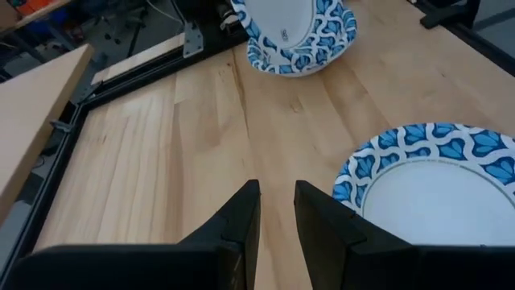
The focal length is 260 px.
fingertips to the blue-and-white rimmed bowl at 426,178: 22.6 cm
